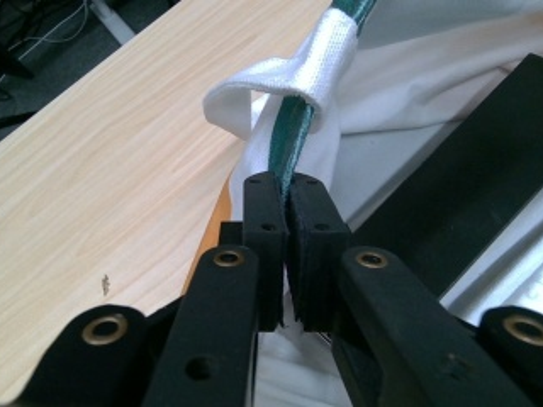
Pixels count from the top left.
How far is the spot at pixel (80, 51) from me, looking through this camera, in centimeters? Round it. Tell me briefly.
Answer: Close to 146 centimeters.
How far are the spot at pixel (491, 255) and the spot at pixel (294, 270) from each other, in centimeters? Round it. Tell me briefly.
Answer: Somewhere around 17 centimeters.
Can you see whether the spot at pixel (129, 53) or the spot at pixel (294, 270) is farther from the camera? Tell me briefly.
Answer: the spot at pixel (129, 53)
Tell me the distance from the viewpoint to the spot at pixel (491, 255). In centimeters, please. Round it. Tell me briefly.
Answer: That's 21 centimeters.
